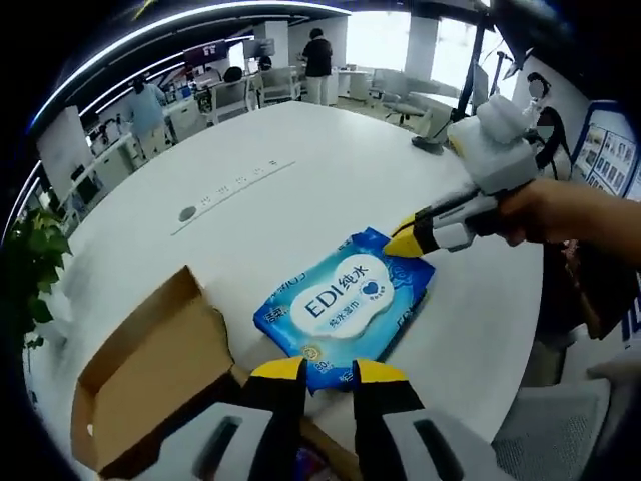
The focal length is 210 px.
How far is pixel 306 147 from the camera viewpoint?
1.526 feet

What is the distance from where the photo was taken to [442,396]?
172 mm

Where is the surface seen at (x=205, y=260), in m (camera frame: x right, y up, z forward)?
(-0.182, 0.002, 0.270)

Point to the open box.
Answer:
(150,381)

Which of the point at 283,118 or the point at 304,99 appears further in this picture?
the point at 304,99

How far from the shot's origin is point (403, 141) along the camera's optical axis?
521mm

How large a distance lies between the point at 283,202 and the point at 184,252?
0.606 feet

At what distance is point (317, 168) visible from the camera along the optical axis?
40.3cm

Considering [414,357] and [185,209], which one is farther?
[185,209]

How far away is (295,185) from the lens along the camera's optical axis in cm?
36.7

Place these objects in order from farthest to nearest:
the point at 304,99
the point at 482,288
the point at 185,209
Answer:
the point at 304,99 > the point at 185,209 > the point at 482,288

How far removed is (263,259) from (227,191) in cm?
19.6

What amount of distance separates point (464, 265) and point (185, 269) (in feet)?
1.242

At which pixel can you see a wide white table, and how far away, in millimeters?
[300, 150], 456 millimeters

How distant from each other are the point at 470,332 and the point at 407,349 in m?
0.093

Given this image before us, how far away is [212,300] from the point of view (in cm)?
23.6

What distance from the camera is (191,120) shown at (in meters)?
1.725

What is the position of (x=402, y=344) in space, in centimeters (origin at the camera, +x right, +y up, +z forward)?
(7.9, -9.1, 21.1)

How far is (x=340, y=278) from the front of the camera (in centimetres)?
21.4
